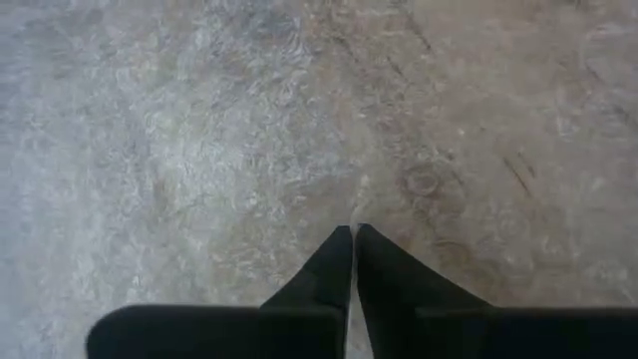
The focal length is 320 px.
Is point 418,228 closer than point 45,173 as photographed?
Yes

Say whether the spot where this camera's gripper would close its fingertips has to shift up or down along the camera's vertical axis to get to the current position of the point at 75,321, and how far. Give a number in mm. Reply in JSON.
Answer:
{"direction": "down", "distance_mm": 46}

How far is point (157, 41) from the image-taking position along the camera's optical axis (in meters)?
0.147

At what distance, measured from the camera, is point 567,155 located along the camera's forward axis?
10.0cm

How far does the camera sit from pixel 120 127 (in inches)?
5.83

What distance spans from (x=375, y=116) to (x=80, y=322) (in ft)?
0.519

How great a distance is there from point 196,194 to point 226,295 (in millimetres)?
42

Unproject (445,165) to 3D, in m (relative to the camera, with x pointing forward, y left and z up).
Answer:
(0.109, -0.043, 0.005)

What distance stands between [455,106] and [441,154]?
1.7 cm

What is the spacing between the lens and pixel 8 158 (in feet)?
0.549

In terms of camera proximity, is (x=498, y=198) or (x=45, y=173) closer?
(x=498, y=198)

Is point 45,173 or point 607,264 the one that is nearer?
point 607,264

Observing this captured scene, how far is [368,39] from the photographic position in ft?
0.394

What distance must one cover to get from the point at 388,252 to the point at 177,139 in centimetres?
10.3

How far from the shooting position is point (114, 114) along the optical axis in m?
0.150

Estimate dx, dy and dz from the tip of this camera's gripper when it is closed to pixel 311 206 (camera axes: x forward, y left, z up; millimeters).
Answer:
(11, 13, 9)

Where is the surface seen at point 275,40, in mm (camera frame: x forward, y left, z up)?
(130, 18, 57)

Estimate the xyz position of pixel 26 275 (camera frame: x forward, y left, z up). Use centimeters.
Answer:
(15.7, 14.4, -4.6)

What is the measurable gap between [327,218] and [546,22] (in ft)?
0.323

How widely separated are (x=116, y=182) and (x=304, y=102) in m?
0.095

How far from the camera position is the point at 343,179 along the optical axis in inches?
4.63

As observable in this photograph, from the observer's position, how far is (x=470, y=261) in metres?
0.105

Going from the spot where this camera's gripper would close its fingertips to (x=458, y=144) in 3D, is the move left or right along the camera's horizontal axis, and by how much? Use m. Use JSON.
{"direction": "right", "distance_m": 0.036}

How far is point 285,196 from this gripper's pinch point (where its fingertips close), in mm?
30

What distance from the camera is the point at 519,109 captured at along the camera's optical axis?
105 mm
